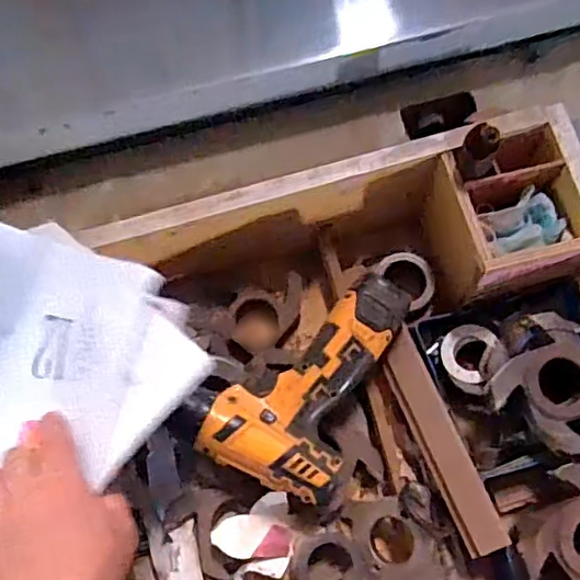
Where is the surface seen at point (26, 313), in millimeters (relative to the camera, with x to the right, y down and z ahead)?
(-192, 20, 467)

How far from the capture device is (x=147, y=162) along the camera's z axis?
0.611m

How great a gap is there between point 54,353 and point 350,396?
25.0 centimetres

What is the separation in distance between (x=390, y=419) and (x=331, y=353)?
0.323 feet

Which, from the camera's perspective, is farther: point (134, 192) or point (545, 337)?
point (134, 192)

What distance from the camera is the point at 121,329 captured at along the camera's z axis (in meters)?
0.440

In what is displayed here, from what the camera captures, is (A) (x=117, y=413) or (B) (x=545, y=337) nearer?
(A) (x=117, y=413)

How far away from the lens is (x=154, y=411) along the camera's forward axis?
42.7 cm

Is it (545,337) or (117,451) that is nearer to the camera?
(117,451)

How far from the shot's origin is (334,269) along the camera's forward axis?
59.4 cm

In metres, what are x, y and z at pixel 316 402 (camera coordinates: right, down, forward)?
(0.022, 0.094, 0.499)

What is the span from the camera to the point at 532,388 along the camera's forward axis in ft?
1.628

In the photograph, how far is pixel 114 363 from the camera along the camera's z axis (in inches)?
17.12

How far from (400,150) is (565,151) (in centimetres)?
13.7

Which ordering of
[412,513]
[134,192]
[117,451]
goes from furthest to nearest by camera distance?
[134,192]
[412,513]
[117,451]

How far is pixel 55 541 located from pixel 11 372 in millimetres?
147

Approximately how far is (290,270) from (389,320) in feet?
0.422

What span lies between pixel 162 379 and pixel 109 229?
0.155 meters

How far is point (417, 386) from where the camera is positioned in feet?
1.740

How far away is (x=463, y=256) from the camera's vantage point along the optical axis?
0.537 meters

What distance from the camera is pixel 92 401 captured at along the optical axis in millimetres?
446

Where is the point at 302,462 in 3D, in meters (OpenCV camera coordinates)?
(0.010, 0.138, 0.480)

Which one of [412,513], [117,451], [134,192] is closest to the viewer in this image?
[117,451]
